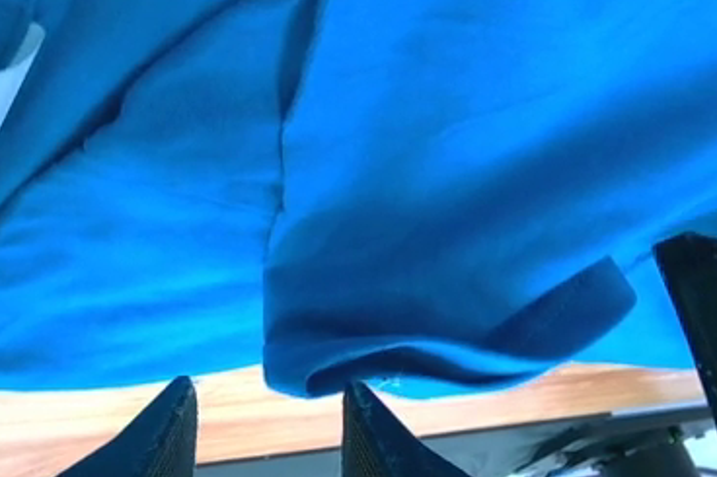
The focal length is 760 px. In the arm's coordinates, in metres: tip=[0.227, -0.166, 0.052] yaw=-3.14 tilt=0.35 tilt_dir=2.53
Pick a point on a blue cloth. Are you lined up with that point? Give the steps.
Blue cloth: pixel (378, 98)
Where the gripper would land: (222, 250)
Offset right in the image ~ 0.028 m
Offset up in the image ~ 0.043 m
Image right, in the arm's axes = (cos(yaw), sin(yaw)) = (cos(-3.14), sin(-3.14)) = (-1.000, -0.002)
Image up, in the arm's axes = (-sin(yaw), cos(yaw)) = (0.002, -1.000)
Move = offset right * image right + offset up * image up = 0.028 * (-1.000, -0.002) + 0.043 * (0.002, -1.000) = (-0.028, -0.043) m
Goal = tip + move = (0.227, -0.166) + (-0.028, -0.043) = (0.199, -0.209) m
Distance to move = sqrt((-0.028)**2 + (-0.043)**2) = 0.051 m
Lined up (within 0.02 m)? 0.051 >= 0.02, so no
